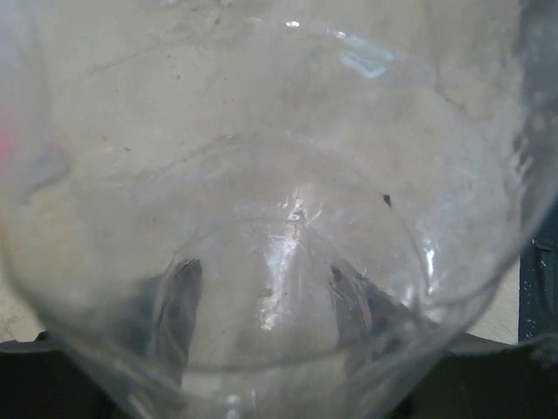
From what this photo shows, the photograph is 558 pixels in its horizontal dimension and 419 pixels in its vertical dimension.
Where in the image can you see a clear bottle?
[279,175]

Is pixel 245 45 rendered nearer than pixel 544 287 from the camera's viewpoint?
No

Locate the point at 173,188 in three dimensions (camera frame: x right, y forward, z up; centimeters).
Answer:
(-7.9, 24.3, 1.7)

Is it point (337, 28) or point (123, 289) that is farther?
point (337, 28)

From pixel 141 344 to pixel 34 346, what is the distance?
0.092 ft

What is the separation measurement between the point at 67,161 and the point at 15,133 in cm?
6.4

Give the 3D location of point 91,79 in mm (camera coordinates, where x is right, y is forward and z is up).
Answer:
(-171, 297, 117)

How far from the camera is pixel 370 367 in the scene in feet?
0.28

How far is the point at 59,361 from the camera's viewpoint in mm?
54

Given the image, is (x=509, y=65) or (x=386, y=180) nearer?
(x=386, y=180)

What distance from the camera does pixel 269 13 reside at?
308 millimetres

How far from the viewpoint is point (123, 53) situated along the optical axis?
1.005 feet

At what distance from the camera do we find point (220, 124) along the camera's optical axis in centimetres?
26.1

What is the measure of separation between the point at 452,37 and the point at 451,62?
0.03 m

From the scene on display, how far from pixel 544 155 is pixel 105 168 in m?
0.31

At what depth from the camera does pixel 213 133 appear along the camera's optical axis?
259mm

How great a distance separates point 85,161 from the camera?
0.26m

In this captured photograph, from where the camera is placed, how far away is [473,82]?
25.4 centimetres
